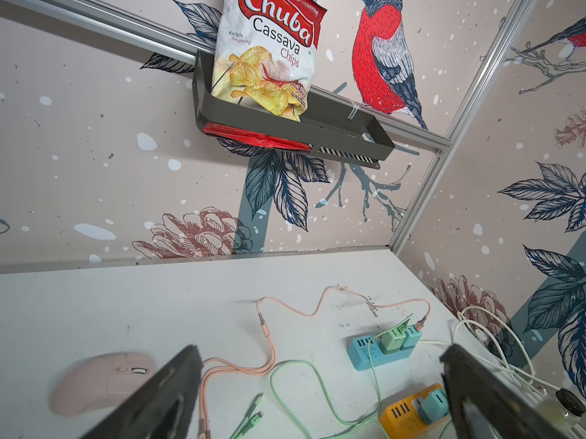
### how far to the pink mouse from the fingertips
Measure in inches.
~15.6 inches

